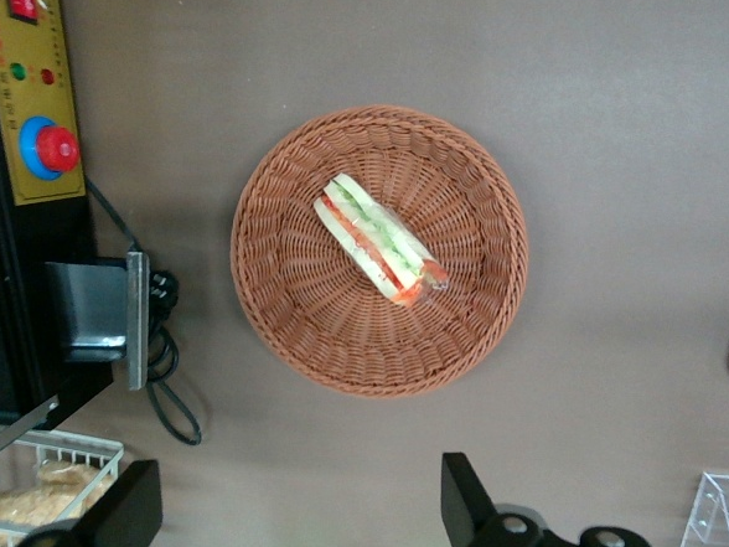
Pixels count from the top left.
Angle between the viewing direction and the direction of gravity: 16 degrees
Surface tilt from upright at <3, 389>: 83 degrees
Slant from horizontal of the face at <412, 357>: 53 degrees
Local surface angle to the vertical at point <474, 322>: 30 degrees
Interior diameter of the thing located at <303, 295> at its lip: 274 mm
